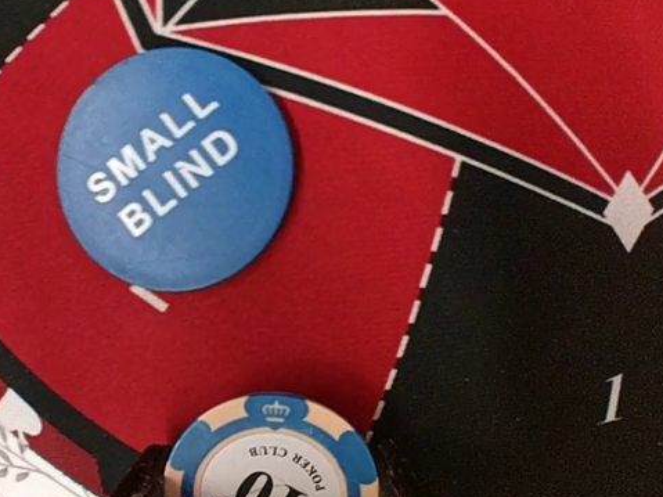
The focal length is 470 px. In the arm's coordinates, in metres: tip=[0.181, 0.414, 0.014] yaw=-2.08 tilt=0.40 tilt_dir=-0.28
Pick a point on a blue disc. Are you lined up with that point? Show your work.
Blue disc: at (175, 158)
Going straight down, the gripper lands at: (271, 465)
Error right in the image ≈ -0.017 m
Error up in the image ≈ 0.066 m
Image right, in the arm's axes = (cos(yaw), sin(yaw)) = (cos(-2.08), sin(-2.08)) = (-0.487, -0.873)
Image up, in the arm's axes = (-sin(yaw), cos(yaw)) = (0.873, -0.487)
Move = error right * image right + error up * image up = -0.017 * (-0.487, -0.873) + 0.066 * (0.873, -0.487) = (0.066, -0.017) m
New position = tip + move = (0.181, 0.414) + (0.066, -0.017) = (0.247, 0.397) m
Length of the move = sqrt(0.066^2 + (-0.017)^2) = 0.068 m
Lined up (within 0.02 m)? 0.068 >= 0.02, so no
